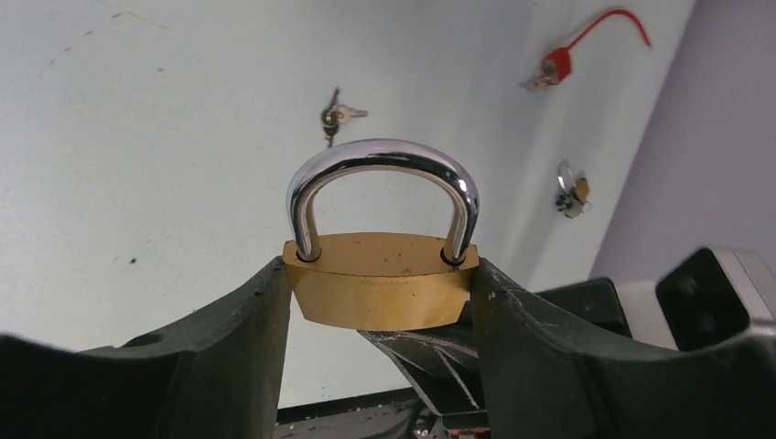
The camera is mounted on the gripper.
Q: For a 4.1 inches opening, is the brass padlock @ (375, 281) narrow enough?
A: Yes.
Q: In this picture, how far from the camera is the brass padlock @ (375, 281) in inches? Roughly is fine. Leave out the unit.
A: 5
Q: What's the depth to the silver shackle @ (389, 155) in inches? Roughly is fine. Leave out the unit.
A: 4
